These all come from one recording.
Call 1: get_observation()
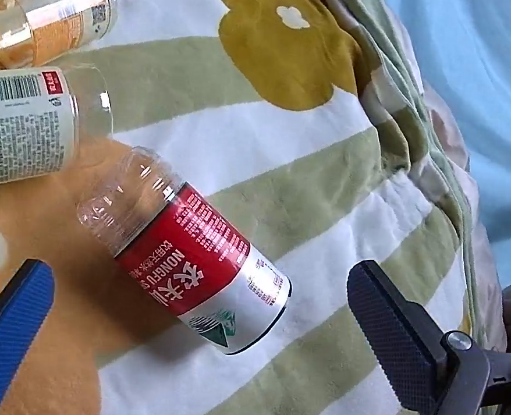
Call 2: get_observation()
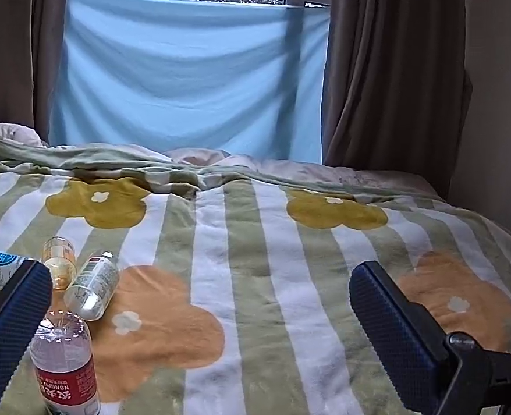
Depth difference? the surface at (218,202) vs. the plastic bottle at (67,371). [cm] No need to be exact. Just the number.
57

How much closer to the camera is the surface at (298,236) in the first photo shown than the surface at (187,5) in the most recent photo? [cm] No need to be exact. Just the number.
86

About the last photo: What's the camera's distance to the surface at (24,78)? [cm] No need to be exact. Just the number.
99

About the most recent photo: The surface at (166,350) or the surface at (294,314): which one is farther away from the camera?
surface at (294,314)

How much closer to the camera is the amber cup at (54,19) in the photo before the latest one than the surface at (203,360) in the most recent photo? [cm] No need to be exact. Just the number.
26

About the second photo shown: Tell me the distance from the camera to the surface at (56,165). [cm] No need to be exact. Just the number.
87

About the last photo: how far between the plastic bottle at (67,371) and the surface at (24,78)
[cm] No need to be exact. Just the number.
112

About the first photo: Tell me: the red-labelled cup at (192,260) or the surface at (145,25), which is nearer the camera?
red-labelled cup at (192,260)

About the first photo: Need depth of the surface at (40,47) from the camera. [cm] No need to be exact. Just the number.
17

